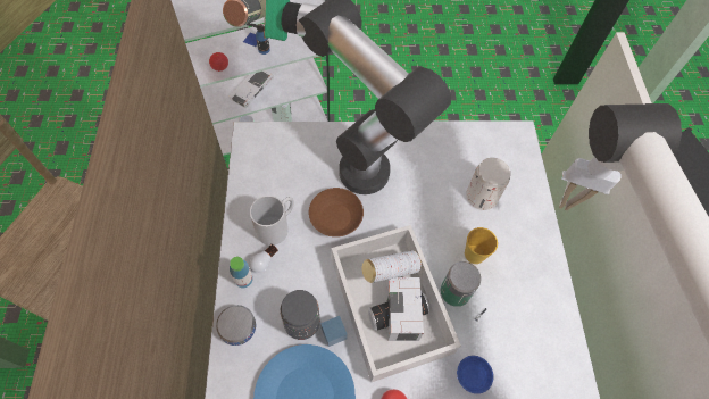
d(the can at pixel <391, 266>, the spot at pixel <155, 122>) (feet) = 1.9
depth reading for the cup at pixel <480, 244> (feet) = 4.4
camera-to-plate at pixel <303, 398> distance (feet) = 3.9
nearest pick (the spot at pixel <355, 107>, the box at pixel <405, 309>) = box at pixel <405, 309>
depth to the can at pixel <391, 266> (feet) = 3.9
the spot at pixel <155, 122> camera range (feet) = 3.4
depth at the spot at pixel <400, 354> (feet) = 4.0
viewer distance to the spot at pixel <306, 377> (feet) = 3.9
